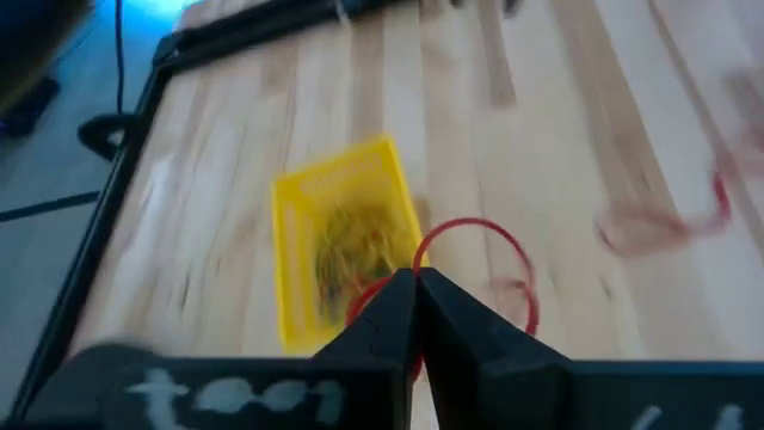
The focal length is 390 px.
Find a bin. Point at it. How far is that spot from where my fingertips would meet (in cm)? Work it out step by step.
Where the fingertips would meet: at (420, 286), depth ≈ 11.0 cm
Bin: at (340, 239), depth ≈ 33.9 cm
Forward = object depth - fingertip depth = 33.9 - 11.0 = 22.9 cm
Right of the fingertips ≈ -4.8 cm
Down from the fingertips ≈ -0.1 cm
Total distance = sqrt(forward^2 + right^2 + down^2) = sqrt(22.9^2 + (-4.8)^2 + (-0.1)^2) = 23.4 cm
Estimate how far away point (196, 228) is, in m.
0.427
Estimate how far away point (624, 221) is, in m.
0.276
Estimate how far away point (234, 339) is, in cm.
34.6
